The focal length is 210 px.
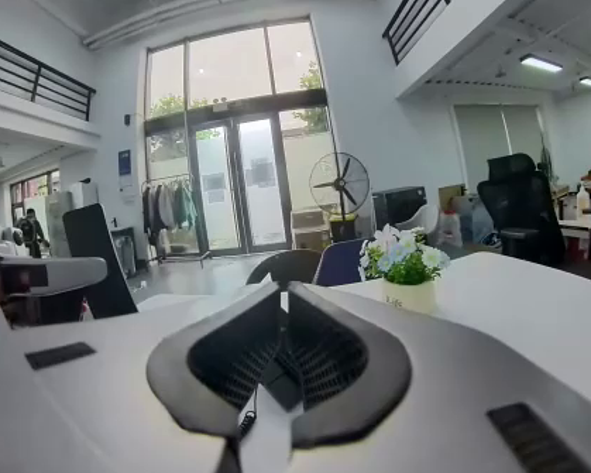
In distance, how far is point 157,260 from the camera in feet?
11.57

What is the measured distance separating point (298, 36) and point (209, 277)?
4.43m

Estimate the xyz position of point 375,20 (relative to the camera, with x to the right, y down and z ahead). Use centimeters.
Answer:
(156.6, -378.2, 248.3)

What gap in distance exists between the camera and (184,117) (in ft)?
10.06

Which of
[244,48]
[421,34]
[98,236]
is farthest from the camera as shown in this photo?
[244,48]

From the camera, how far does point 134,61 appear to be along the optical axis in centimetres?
257.5

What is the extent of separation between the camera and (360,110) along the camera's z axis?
290.6 centimetres

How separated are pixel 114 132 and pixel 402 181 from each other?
17.053ft

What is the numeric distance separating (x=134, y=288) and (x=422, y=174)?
4.57 meters

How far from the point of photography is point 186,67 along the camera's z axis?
2.88 m

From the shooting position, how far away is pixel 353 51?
2666 millimetres

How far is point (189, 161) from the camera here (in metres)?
3.25

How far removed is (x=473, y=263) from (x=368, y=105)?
10.555ft

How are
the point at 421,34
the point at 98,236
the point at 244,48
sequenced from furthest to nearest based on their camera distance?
1. the point at 244,48
2. the point at 421,34
3. the point at 98,236

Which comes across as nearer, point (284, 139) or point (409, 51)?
point (409, 51)

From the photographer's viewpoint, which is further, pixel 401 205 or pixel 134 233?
pixel 134 233

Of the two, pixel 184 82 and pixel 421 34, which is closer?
pixel 421 34

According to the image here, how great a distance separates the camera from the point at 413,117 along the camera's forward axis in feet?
9.55

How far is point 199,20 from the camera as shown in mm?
2444

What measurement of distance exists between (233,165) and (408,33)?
140.38 inches

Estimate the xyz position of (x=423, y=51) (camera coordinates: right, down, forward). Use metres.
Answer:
(1.704, -2.215, 1.815)

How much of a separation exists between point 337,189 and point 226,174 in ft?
6.42

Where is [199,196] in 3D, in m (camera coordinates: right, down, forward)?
(-1.654, -0.629, 3.431)
